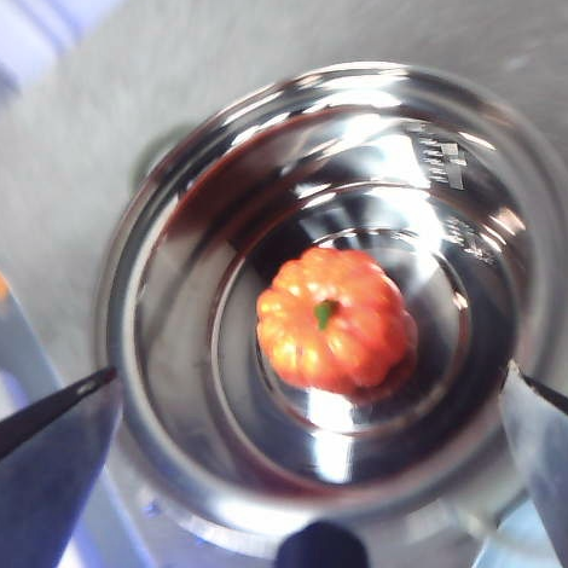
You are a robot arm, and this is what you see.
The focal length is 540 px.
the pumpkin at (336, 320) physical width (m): 0.084
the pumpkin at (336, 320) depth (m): 0.268
